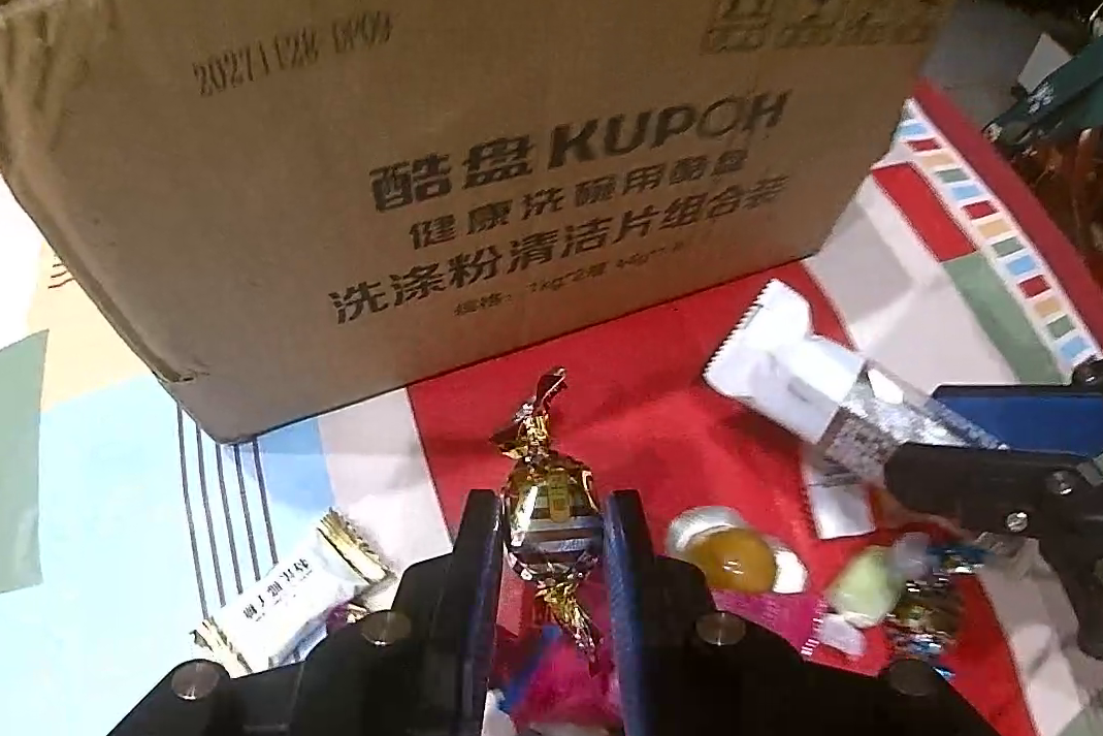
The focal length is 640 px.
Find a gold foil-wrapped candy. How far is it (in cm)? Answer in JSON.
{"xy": [550, 505], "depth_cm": 12.0}
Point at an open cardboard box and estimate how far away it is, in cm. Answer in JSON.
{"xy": [457, 102], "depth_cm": 10.9}
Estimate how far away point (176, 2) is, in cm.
6.9
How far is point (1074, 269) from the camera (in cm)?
24.9
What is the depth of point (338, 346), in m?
0.160
